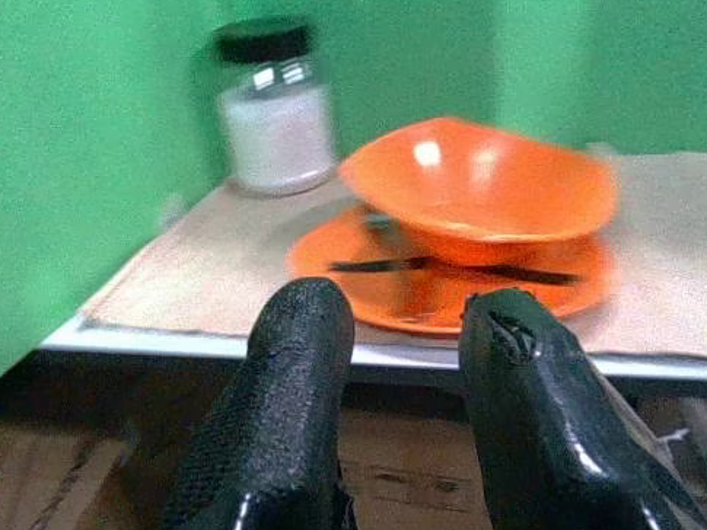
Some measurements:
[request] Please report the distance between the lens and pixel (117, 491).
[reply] About 54.4 cm.
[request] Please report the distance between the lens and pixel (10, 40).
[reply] About 38.6 cm.
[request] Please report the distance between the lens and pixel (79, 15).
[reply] About 43.7 cm.
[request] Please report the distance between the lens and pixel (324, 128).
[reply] About 59.5 cm.
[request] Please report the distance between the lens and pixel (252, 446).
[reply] About 6.1 cm.
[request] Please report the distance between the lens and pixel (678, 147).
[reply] About 59.1 cm.
